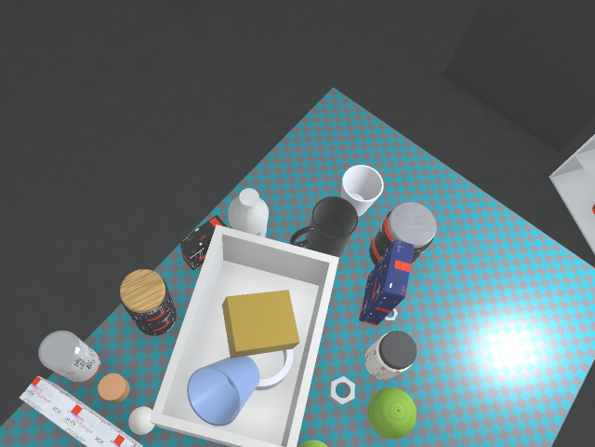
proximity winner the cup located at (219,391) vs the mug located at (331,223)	The cup.
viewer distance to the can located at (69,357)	28.8 inches.
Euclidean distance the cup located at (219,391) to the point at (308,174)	17.3 inches.
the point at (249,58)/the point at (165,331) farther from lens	The point at (249,58).
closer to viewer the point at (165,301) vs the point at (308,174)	The point at (165,301).
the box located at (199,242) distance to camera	34.4 inches.
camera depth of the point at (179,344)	30.2 inches.
